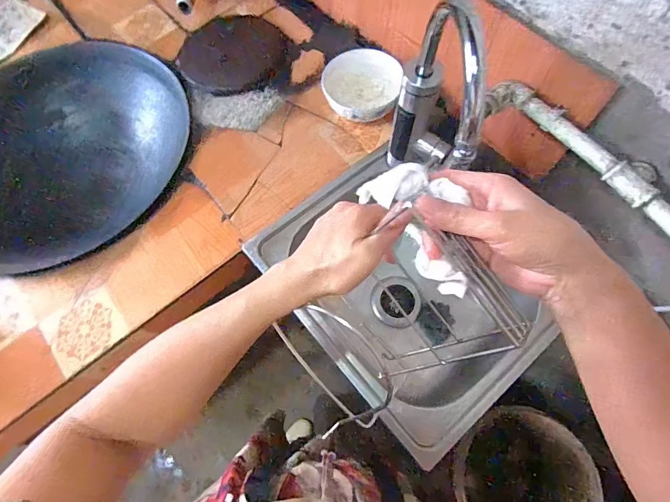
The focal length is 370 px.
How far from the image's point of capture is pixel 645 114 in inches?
18.76

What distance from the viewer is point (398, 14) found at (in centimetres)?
68.8

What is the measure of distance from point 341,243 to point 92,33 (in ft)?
3.321

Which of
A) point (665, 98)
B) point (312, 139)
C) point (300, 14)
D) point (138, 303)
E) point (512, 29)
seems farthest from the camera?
point (300, 14)

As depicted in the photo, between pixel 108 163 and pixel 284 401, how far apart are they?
89.9 cm

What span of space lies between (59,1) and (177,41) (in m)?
0.325

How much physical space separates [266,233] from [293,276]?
326mm

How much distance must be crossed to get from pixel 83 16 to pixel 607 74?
1.121 m

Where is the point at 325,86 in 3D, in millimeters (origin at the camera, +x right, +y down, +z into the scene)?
(-18, -313, 708)

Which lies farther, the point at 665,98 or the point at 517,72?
the point at 517,72

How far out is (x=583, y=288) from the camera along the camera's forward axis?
257mm

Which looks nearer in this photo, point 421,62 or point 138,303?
point 421,62

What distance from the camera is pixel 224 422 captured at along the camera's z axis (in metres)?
1.258

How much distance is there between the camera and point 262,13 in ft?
2.800

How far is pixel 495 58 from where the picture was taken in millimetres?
583

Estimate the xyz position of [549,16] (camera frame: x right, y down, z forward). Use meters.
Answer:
(0.285, -0.312, 0.495)

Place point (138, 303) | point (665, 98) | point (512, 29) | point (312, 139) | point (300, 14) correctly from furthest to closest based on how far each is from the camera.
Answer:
point (300, 14), point (312, 139), point (138, 303), point (512, 29), point (665, 98)

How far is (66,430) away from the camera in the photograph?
10.97 inches

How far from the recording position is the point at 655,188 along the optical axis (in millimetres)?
486

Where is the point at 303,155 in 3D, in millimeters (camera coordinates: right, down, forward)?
(-62, -186, 722)

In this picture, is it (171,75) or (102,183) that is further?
(102,183)

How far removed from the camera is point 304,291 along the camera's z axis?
1.073 feet

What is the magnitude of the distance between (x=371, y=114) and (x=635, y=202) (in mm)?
427
